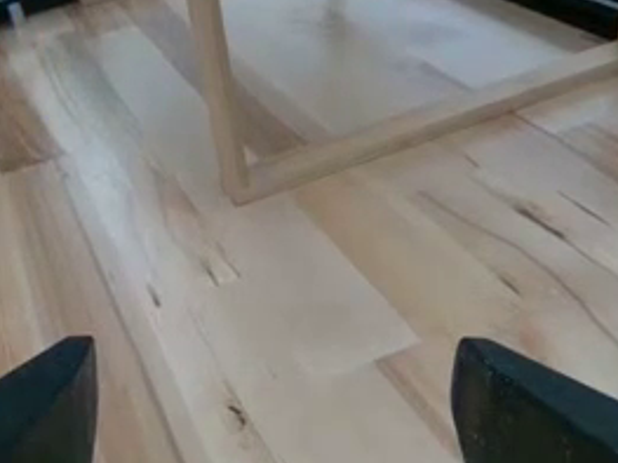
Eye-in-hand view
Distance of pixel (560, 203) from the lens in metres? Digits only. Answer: 0.352
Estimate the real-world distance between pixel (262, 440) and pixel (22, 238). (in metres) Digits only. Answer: 0.187
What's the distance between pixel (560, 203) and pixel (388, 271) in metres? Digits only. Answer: 0.087
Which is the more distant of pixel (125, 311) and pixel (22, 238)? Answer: pixel (22, 238)
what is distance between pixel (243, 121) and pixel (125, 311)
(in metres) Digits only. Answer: 0.173
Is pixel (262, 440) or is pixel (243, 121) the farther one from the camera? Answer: pixel (243, 121)
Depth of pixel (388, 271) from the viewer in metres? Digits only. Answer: 0.324
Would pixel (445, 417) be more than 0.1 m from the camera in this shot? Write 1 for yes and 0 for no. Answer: 1
